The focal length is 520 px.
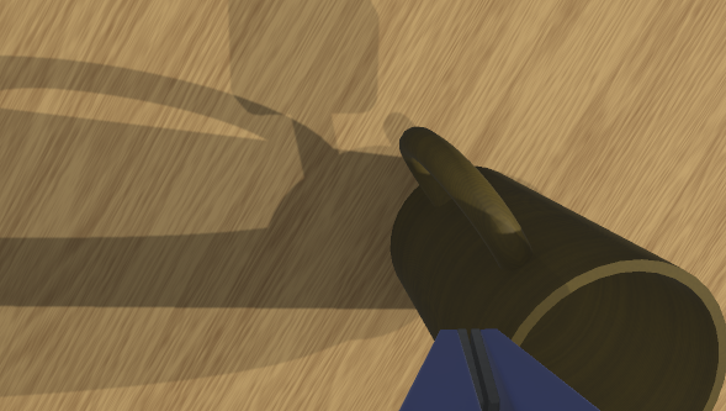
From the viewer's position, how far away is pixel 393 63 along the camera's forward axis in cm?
20.2

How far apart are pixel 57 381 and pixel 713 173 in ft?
0.998

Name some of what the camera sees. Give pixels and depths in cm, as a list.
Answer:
- mug [594, 332]: 18.2 cm

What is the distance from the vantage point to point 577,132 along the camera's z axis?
22.5 centimetres

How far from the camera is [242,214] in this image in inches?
8.24

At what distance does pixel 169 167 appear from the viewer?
0.199m

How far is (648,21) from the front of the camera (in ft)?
0.708

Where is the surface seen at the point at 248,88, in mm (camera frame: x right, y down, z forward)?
(-43, -45, 196)

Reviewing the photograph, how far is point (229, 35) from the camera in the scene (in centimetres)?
18.9

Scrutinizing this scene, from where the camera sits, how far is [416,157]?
0.485 feet

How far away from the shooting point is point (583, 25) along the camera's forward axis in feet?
0.693

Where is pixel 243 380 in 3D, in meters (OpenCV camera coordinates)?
(-0.051, 0.074, 0.230)
